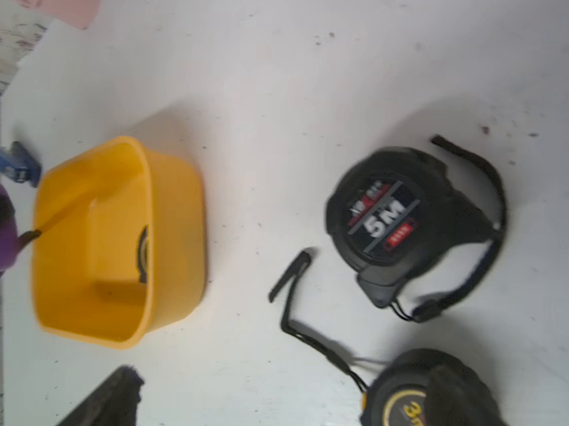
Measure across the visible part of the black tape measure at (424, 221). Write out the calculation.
Physical size ≈ 8.7 cm
Opposite edges: (378, 150), (469, 291)
Size in pixels = √((469 − 378)² + (291 − 150)²) = 168 px
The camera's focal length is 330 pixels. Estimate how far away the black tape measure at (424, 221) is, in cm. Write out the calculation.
Distance = focal length × physical size / size in pixels = 330 × 8.7 / 168 = 17.1 cm
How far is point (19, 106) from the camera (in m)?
0.650
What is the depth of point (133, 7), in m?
0.415
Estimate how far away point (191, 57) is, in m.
0.339
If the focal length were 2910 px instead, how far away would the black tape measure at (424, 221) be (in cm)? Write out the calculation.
Distance = focal length × physical size / size in pixels = 2910 × 8.7 / 168 = 150.7 cm
